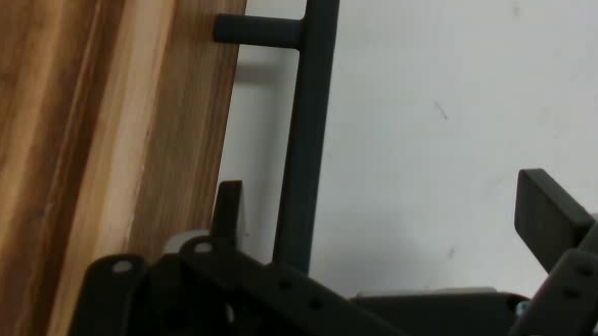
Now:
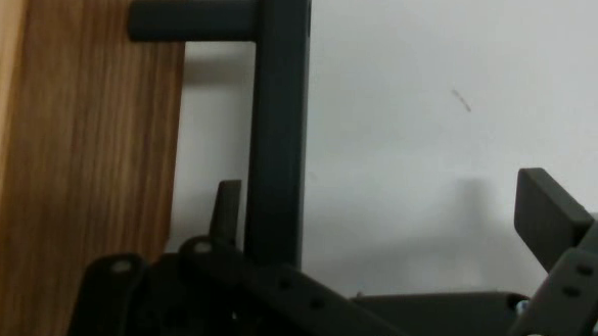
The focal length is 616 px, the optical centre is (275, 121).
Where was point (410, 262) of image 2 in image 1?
[402, 218]
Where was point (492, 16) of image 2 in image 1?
[473, 56]
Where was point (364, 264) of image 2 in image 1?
[370, 216]
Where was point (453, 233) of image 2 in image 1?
[434, 200]
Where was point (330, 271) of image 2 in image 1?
[346, 219]
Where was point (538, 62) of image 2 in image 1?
[502, 90]
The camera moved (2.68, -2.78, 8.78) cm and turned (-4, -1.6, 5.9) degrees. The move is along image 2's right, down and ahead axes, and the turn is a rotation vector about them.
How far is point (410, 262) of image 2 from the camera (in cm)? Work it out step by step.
Match in image 1: (402, 218)
Lens distortion: small
Without the rotation = (402, 218) rotated by (4, 1.6, -5.9) degrees = (426, 161)
Parallax in y = 161 - 262 = -101 px
Pixels from centre = 161 - 121 = 40 px
Depth = (focal length × move down - pixels from centre × move ahead) / parallax = (616 × (-2.78) - 40 × 8.78) / (-101) = (-1712.48 - 351.2) / (-101) = -2063.68 / (-101) = 20.4 cm
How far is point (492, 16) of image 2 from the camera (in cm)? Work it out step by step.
Match in image 1: (473, 56)
Lens distortion: small
Without the rotation = (473, 56) rotated by (4, 1.6, -5.9) degrees = (484, -10)
Parallax in y = -10 - 16 = -26 px
Pixels from centre = -10 - 121 = -131 px
Depth = (focal length × move down - pixels from centre × move ahead) / parallax = (616 × (-2.78) - (-131) × 8.78) / (-26) = (-1712.48 - (-1150.18)) / (-26) = -562.3 / (-26) = 21.6 cm
